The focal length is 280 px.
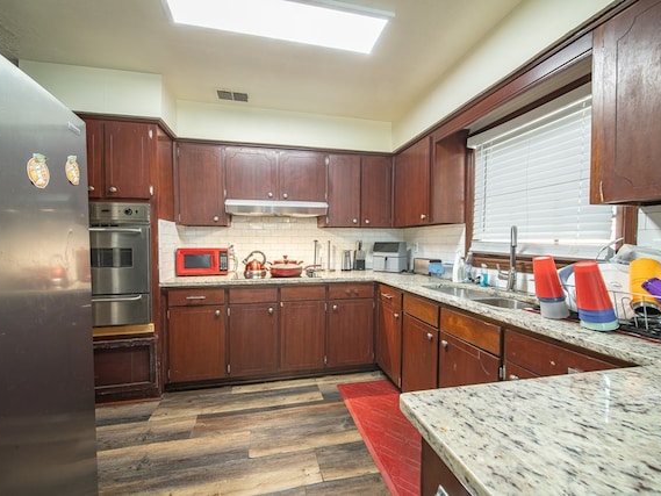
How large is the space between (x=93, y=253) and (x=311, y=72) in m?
2.22

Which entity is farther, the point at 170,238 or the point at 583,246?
the point at 170,238

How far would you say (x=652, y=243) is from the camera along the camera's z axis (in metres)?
1.37

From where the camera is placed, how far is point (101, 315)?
82.7 inches

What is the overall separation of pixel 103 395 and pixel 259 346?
4.12ft

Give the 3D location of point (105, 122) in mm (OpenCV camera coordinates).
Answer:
(-1785, -990, 2143)

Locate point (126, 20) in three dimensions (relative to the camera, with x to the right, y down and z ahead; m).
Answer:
(-1.28, -1.42, 1.70)

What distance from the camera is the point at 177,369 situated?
7.79 ft

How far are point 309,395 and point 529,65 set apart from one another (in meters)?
2.72

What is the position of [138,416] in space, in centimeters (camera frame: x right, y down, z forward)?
(-144, 126, 204)

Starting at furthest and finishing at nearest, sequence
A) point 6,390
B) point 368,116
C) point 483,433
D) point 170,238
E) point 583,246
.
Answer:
point 368,116
point 170,238
point 583,246
point 6,390
point 483,433

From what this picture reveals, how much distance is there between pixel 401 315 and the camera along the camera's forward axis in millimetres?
2384

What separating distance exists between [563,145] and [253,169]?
2.47 m

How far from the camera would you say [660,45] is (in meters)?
1.09

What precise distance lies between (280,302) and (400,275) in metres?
1.22

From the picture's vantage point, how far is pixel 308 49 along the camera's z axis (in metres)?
2.00

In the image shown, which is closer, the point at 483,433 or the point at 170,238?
the point at 483,433

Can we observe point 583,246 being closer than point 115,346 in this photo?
Yes

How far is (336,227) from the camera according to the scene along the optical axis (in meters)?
3.14

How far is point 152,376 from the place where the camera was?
2254 mm

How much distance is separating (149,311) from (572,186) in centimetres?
310

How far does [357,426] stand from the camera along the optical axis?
1969 mm

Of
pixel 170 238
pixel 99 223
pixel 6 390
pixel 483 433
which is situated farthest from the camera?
pixel 170 238
